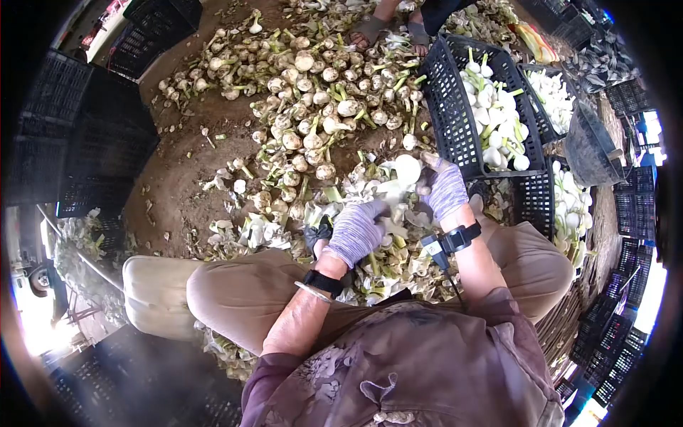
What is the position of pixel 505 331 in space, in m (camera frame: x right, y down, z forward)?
(0.195, 0.137, 0.171)

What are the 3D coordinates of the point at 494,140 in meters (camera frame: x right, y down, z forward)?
(0.465, -0.221, 0.503)

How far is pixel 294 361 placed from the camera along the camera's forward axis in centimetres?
25.4

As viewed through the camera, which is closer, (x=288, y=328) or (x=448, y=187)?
(x=288, y=328)

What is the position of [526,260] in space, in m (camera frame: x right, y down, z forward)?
(0.387, 0.095, 0.319)

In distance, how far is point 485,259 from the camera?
0.28 meters

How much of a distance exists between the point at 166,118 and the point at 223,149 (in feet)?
1.34

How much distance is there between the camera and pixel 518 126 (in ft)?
1.47

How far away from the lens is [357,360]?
188 mm

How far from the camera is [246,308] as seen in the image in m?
0.28

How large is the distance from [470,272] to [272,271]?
33.2 centimetres

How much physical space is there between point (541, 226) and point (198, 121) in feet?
4.33

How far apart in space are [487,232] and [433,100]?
45.5 centimetres

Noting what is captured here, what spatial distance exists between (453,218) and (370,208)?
0.454 feet

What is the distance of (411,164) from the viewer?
1.105ft

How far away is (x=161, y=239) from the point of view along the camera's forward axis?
2.267 feet

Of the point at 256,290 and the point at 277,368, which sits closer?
the point at 277,368

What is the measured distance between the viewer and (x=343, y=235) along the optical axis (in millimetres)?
315

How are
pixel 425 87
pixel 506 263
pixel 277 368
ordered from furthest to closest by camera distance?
pixel 425 87
pixel 506 263
pixel 277 368

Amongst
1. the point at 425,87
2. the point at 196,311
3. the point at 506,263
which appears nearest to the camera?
the point at 196,311

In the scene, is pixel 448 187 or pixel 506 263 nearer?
pixel 448 187

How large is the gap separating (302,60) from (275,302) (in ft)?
2.07

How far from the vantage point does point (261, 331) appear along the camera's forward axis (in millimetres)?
294
